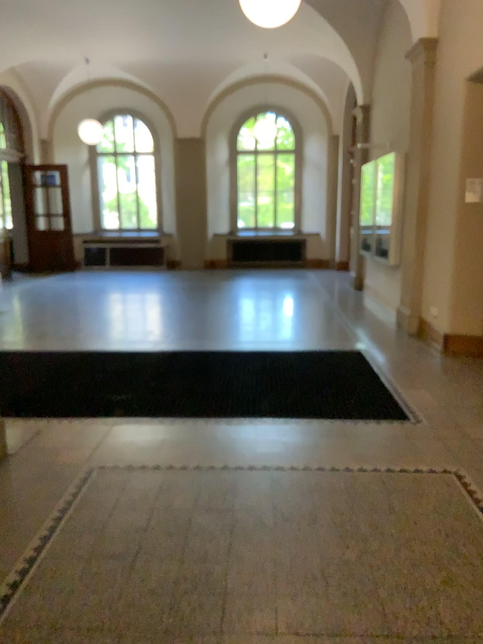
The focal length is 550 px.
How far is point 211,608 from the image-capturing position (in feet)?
6.72

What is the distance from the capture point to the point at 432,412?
3.96 m

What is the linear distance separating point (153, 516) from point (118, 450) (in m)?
0.82

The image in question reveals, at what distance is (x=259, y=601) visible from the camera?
209 centimetres

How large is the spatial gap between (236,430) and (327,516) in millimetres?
1140

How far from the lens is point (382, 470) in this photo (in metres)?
3.10

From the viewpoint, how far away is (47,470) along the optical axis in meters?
3.14

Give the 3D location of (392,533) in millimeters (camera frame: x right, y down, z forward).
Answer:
(696, 1000, 2502)

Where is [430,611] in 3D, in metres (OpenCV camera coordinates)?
(0.70, 1.10, 2.02)

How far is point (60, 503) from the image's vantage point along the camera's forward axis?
9.15 feet

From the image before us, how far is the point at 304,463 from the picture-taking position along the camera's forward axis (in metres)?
3.20

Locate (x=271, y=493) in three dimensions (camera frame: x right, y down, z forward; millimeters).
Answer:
(164, 935, 2867)

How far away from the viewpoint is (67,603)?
81.7 inches

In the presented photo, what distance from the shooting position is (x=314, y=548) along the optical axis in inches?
94.6

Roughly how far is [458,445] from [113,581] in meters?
2.25
